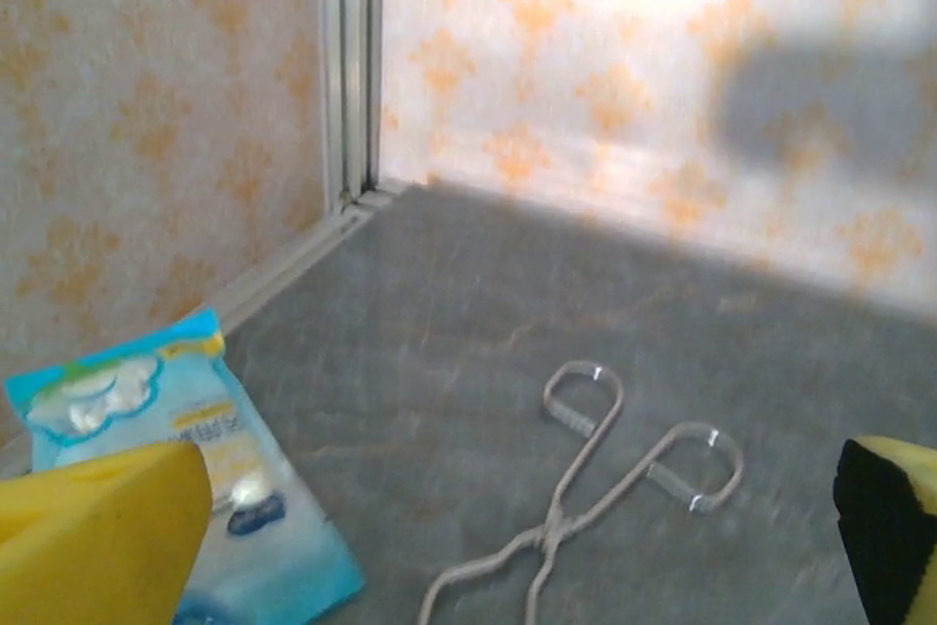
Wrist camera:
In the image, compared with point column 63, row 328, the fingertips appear lower.
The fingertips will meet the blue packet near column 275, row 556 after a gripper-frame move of 9.1 cm to the left, 14.0 cm down and 9.2 cm forward.
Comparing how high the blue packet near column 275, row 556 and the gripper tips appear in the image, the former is lower.
